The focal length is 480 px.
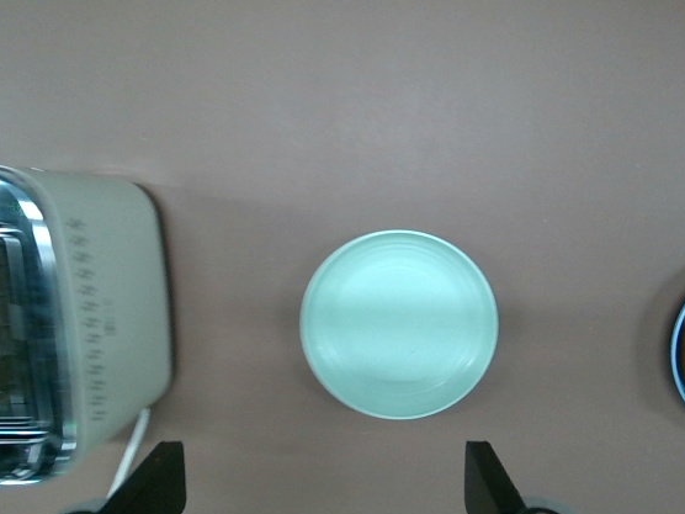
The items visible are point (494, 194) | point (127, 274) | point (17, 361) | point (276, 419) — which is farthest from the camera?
point (276, 419)

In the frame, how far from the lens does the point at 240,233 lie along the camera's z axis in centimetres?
51.8

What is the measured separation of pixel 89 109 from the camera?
0.522 metres

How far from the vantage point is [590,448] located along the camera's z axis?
49.7 cm

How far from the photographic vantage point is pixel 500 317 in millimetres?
494

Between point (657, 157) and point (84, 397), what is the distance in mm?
561

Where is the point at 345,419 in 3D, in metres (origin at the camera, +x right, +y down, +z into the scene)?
(0.004, 0.181, 0.526)

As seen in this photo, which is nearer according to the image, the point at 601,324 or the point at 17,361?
the point at 17,361

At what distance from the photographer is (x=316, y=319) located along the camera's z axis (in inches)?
19.88

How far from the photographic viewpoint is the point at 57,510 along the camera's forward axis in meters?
0.582

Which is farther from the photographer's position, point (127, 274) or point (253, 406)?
point (253, 406)

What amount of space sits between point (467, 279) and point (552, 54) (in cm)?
23.3

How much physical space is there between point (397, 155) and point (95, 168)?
1.076 ft

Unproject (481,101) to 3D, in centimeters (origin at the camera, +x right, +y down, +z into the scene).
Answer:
(13.8, -15.4, 47.4)

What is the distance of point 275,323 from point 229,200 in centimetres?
14.2

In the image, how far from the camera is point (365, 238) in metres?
0.474

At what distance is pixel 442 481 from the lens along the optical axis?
0.521m

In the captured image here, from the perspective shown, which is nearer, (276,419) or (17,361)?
(17,361)

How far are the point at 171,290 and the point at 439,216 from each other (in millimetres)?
302

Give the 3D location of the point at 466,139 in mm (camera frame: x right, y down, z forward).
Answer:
(125, -118, 480)

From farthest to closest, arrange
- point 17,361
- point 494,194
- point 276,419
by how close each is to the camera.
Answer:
point 276,419, point 494,194, point 17,361

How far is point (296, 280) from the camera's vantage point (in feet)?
1.693

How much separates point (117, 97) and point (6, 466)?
363mm
